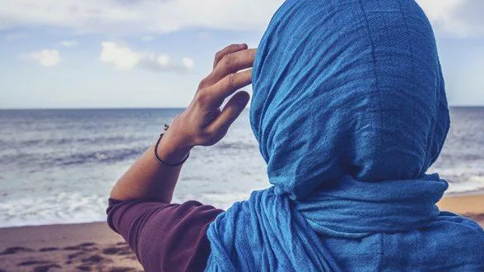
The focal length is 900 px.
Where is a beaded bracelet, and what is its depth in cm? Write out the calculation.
Location: (160, 160)
Edge pixels: (158, 138), (175, 166)
Size in the image = sqrt((175 - 158)^2 + (166 - 138)^2) = 33 px
True size ≈ 5.3 cm
Distance from the camera = focal length * true size / size in the image = 900 * 5.3 / 33 = 144.5 cm
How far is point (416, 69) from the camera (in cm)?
121.7
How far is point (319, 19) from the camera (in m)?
1.21
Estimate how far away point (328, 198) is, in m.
1.23
